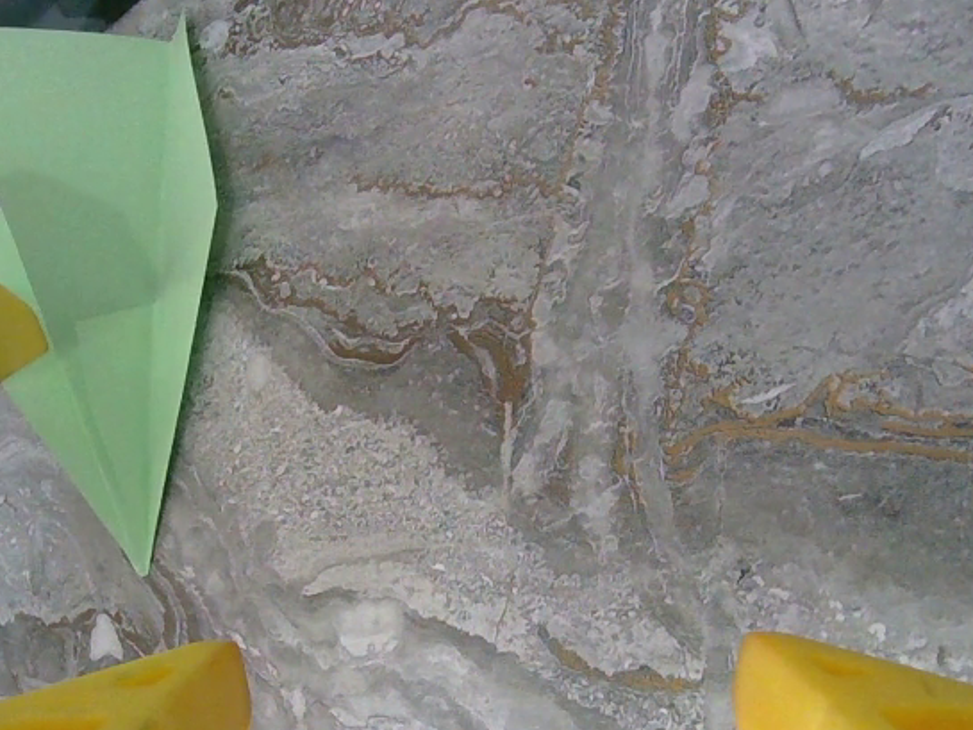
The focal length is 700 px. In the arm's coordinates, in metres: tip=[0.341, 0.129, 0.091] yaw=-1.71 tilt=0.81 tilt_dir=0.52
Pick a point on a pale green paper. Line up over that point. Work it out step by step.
Pale green paper: at (86, 125)
Spot straight below the gripper: (671, 609)
Gap right in the picture ≈ -0.209 m
Gap up in the picture ≈ 0.175 m
Picture right, in the arm's axes = (cos(yaw), sin(yaw)) = (cos(-1.71), sin(-1.71)) = (-0.139, -0.990)
Picture up, in the arm's axes = (-sin(yaw), cos(yaw)) = (0.990, -0.139)
Move = gap right × picture right + gap up × picture up = -0.209 × (-0.139, -0.990) + 0.175 × (0.990, -0.139) = (0.202, 0.183) m
New position = tip + move = (0.341, 0.129) + (0.202, 0.183) = (0.543, 0.312) m
Length of the move = √(0.202² + 0.183²) = 0.273 m
Lined up to begin with (within 0.02 m)? 0.273 ≥ 0.02, so no
